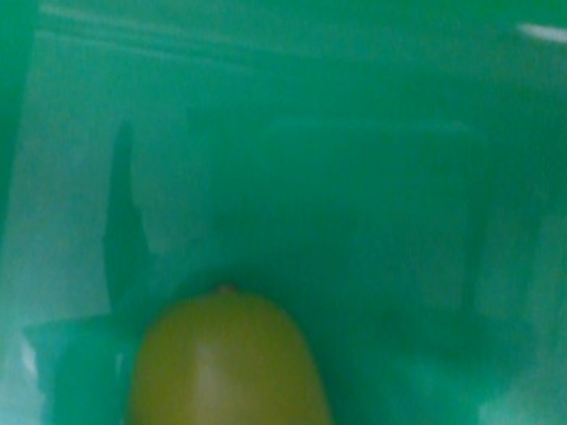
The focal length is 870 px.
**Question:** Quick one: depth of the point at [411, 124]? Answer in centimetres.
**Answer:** 16.8 centimetres.

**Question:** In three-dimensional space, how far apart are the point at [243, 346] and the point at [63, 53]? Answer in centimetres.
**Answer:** The distance is about 6.7 centimetres.

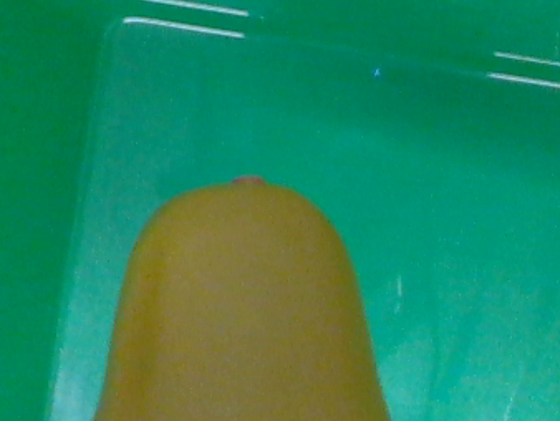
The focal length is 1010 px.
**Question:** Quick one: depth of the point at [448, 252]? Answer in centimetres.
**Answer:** 31.3 centimetres.

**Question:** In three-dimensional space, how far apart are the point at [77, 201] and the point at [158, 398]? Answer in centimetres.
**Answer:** The distance is about 19.9 centimetres.

